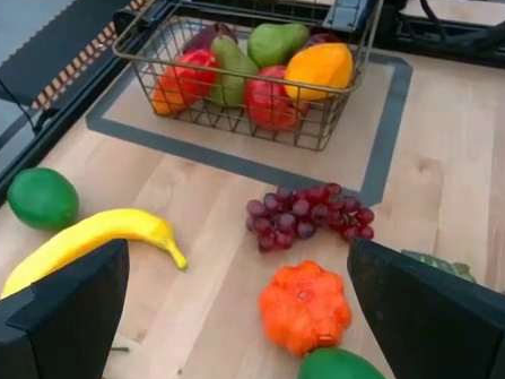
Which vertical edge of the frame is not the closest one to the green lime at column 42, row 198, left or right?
Right.
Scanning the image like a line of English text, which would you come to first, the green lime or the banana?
The green lime.
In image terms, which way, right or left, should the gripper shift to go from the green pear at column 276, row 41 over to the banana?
Left.
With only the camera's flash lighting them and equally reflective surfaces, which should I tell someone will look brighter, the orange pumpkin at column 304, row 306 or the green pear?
The orange pumpkin.
